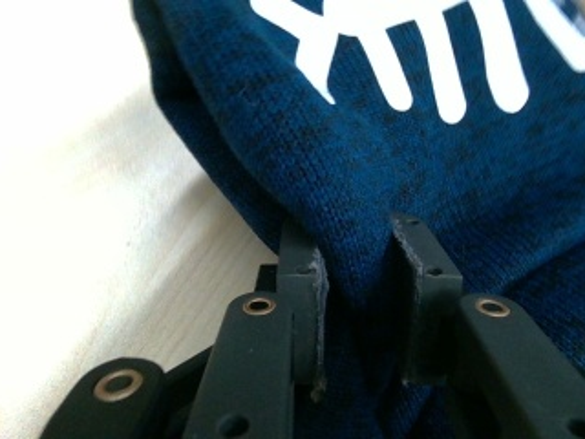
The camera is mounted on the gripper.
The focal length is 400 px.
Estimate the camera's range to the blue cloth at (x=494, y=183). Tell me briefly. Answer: Roughly 13 centimetres from the viewpoint.
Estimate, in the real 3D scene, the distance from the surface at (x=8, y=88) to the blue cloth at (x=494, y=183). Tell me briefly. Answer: About 16 centimetres, straight-line.
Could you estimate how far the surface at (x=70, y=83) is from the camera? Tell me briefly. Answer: Close to 14 centimetres.
